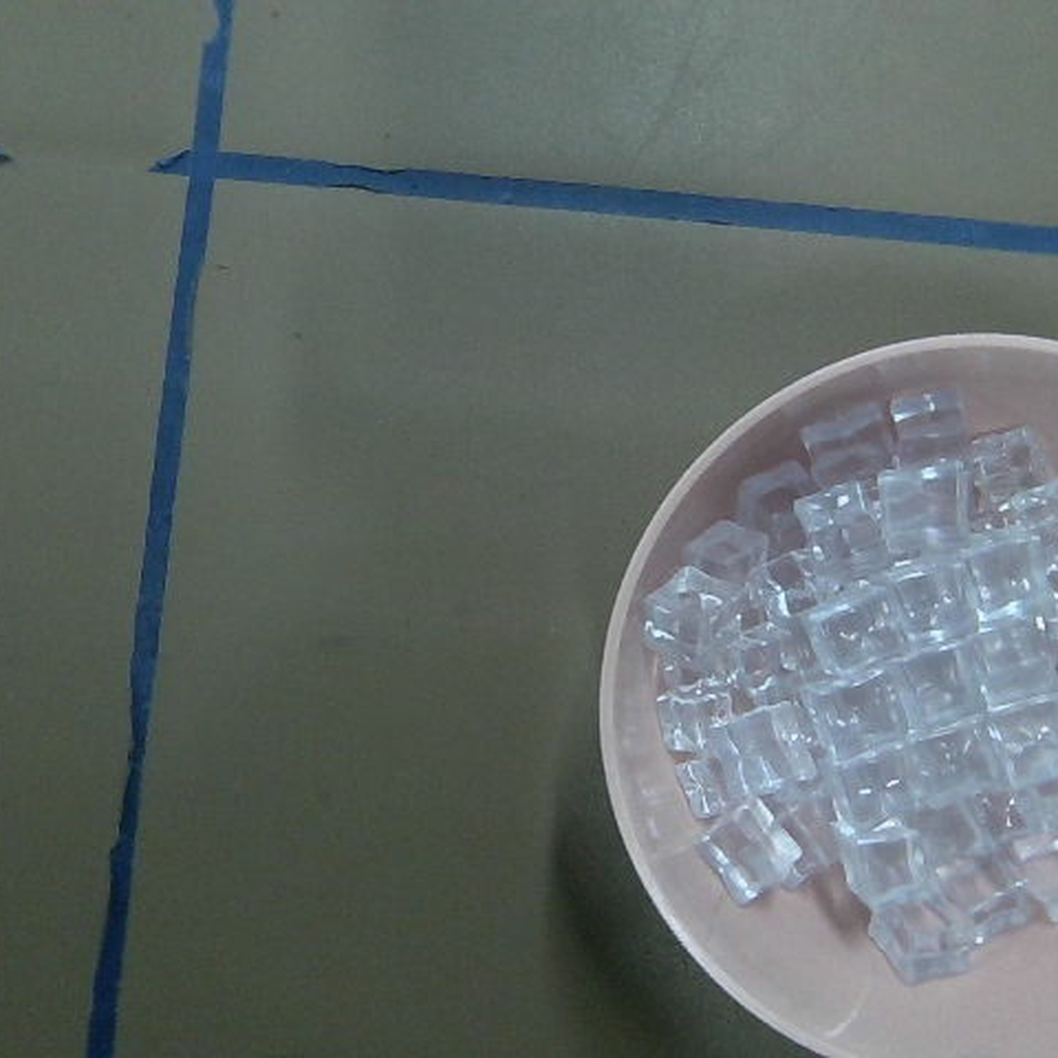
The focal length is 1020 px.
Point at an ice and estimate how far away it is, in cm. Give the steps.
Location: (922, 497)
Edge pixels: (882, 511), (966, 503)
Span in pixels = sqrt((966 - 882)^2 + (511 - 503)^2) = 84 px
Actual span ≈ 2.4 cm
Depth = focal length * actual span / span in pixels = 1020 * 2.4 / 84 = 29.1 cm
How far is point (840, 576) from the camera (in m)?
0.311
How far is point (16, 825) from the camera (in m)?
0.379
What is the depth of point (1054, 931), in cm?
31.8
